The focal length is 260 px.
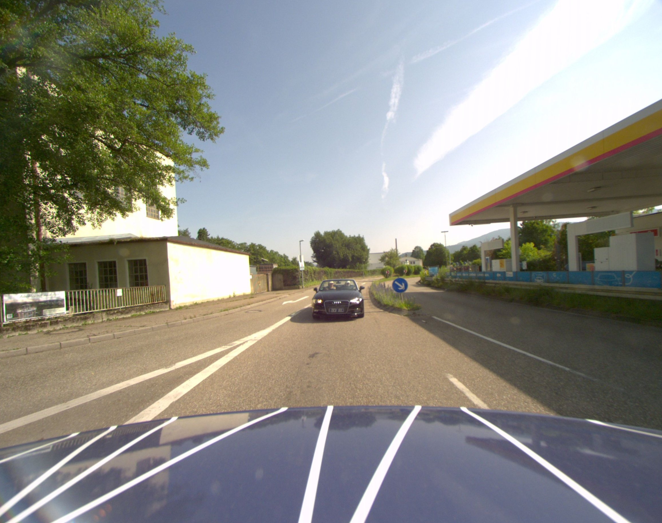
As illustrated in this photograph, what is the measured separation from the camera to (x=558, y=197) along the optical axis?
13139 mm

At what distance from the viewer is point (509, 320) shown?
800cm

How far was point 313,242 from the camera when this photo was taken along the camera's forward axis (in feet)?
236

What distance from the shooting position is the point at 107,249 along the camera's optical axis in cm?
1260

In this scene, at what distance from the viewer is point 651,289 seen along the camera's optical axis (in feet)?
24.7

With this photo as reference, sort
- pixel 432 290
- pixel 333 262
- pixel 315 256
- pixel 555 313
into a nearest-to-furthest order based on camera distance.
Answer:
pixel 555 313 → pixel 432 290 → pixel 333 262 → pixel 315 256

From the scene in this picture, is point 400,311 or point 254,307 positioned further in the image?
point 254,307

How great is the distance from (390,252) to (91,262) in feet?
137

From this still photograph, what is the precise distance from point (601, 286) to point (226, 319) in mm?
13694

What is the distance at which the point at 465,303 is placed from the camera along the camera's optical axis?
12.0 meters

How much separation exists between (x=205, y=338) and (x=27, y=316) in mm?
4886

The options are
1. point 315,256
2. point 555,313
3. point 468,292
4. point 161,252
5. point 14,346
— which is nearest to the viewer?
point 14,346

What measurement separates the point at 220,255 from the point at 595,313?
18175 mm

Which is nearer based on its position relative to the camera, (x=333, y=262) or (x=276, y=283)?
(x=276, y=283)

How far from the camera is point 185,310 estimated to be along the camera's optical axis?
41.8 ft

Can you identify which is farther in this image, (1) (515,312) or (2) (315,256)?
(2) (315,256)

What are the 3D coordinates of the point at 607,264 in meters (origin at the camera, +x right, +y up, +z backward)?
(9.79, -0.12, -9.21)

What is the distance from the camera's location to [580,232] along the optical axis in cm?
1050

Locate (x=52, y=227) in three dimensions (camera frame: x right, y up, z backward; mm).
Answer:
(-11628, 1385, -10914)

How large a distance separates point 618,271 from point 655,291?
1.57 m

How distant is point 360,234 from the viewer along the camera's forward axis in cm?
7080

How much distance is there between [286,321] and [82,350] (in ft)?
17.7

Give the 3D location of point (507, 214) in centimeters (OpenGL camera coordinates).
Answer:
(1143, 298, -1697)
